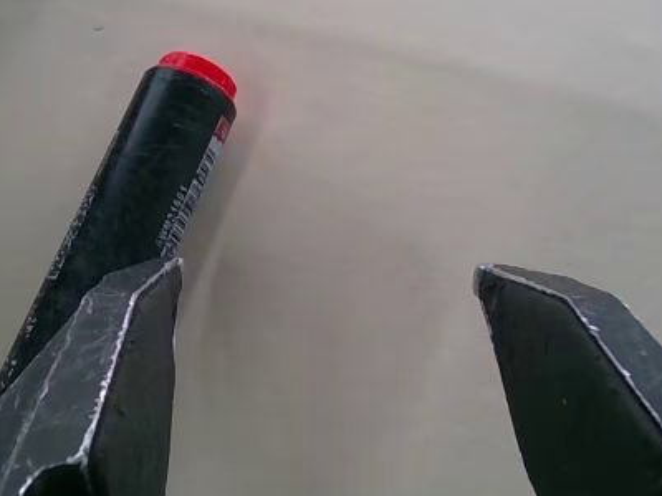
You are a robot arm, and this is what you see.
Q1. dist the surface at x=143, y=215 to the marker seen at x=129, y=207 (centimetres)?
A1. 0.3 centimetres

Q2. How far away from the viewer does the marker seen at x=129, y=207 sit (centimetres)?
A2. 11.3 centimetres

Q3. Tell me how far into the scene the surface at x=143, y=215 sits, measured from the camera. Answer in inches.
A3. 4.5 inches

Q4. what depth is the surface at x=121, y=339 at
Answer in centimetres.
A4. 7.0 centimetres

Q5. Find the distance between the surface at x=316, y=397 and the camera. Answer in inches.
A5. 4.3 inches

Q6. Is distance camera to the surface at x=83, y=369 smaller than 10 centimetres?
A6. yes

